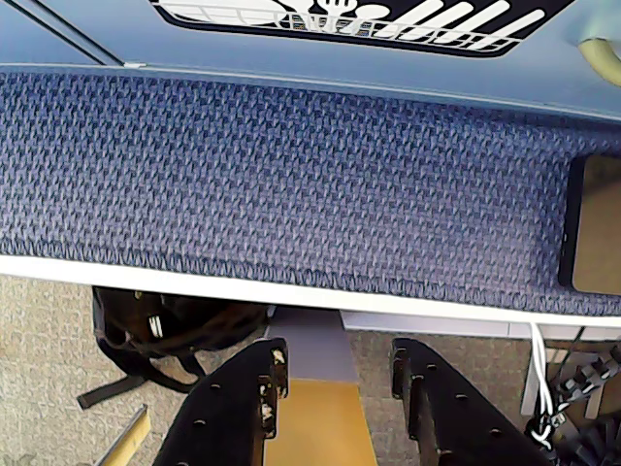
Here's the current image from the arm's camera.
Point (x=76, y=206) sits 28.5 centimetres from the camera.
Along the camera's viewing axis, point (x=96, y=158) is 28.3 centimetres out.
Of the pair point (x=384, y=38) and point (x=175, y=87), the one farther out is point (x=175, y=87).
Point (x=147, y=216) appears at a camera distance of 28.6 centimetres.
From the lens, point (x=94, y=218) is about 28.6 centimetres away.
As the crow flies, point (x=96, y=158) to point (x=175, y=87) is 4.8 centimetres.
Straight-line distance, point (x=384, y=38) to point (x=427, y=114): 6.9 centimetres.
The depth at point (x=427, y=114) is 28.4 centimetres.
